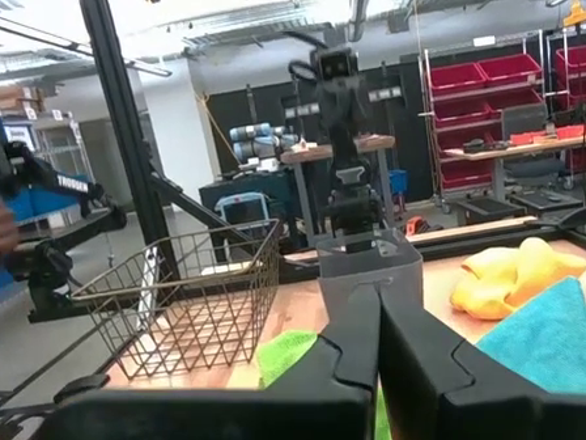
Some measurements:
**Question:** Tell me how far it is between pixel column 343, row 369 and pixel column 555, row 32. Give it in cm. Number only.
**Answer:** 512.4

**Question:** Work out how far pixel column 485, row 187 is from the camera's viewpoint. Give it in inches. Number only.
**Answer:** 138.8

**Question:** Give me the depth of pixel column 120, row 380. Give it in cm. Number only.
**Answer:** 55.6

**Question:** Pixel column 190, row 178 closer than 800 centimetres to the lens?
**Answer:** yes

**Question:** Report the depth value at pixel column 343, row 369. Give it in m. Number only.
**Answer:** 0.062

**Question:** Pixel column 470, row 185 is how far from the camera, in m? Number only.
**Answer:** 3.546

